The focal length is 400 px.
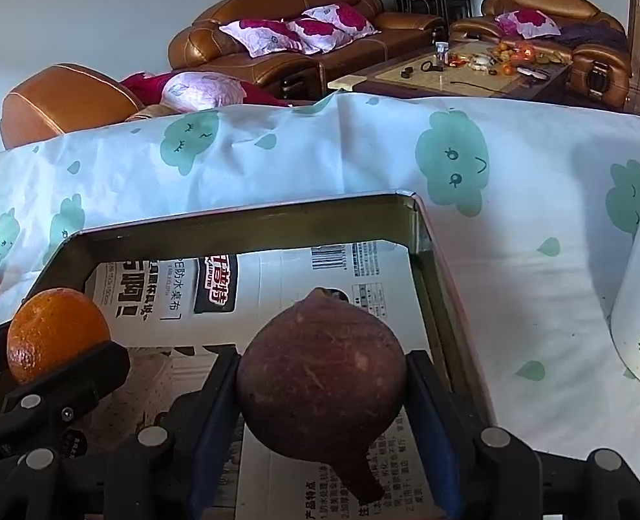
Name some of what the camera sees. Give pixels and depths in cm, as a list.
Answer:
- tangerine (57,333): 12.0 cm
- dark brown round fruit (322,381): 9.0 cm

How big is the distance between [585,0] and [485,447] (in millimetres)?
4051

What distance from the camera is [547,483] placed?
62 mm

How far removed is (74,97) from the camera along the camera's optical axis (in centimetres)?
100.2

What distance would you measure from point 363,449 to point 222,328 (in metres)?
0.117

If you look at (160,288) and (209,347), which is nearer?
(209,347)

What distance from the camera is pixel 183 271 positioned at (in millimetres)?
220

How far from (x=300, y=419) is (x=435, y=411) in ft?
0.104

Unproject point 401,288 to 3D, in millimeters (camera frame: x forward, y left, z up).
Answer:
(200, -42, -15)

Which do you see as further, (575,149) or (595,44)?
(595,44)

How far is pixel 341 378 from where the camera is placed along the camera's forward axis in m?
0.091

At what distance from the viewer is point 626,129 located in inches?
7.98

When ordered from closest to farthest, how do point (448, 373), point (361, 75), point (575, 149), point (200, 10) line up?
1. point (448, 373)
2. point (575, 149)
3. point (361, 75)
4. point (200, 10)

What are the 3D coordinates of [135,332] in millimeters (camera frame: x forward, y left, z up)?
(198, 101, -40)

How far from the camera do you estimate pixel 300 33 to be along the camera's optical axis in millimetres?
2251

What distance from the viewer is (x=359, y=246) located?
214 mm

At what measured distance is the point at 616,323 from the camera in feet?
0.509

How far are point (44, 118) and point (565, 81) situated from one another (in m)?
2.353
